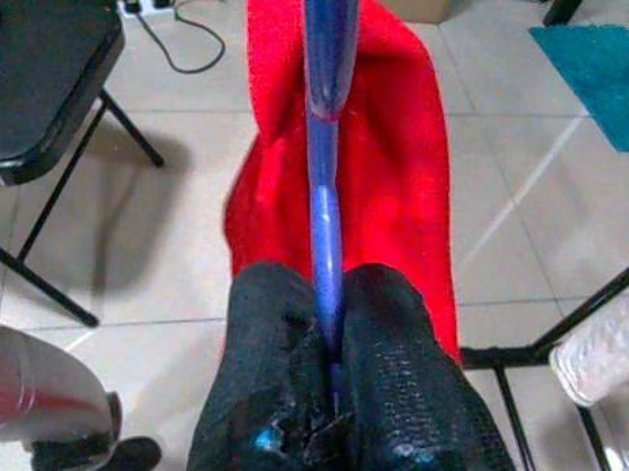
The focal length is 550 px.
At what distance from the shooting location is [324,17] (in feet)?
0.235

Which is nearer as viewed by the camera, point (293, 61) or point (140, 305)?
point (293, 61)

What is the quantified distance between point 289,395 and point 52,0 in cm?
103.6

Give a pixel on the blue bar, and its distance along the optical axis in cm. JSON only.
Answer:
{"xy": [326, 207], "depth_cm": 9.1}

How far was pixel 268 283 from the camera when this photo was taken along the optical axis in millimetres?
86

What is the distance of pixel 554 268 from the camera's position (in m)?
1.194

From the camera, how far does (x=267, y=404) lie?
61 mm

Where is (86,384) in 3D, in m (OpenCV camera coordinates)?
(-0.227, 0.148, 0.534)

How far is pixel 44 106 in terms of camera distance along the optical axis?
77.3 cm

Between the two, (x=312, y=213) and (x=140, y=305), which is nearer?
(x=312, y=213)

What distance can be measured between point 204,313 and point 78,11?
559 mm

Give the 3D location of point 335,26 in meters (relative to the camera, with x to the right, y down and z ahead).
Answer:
(0.003, -0.027, 0.073)

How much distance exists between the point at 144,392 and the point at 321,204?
91.6cm

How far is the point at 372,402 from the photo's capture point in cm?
6.2

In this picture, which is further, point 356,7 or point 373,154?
point 373,154

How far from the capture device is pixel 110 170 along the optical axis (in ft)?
3.984

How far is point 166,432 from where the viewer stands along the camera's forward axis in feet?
2.894

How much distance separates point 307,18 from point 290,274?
0.128 ft
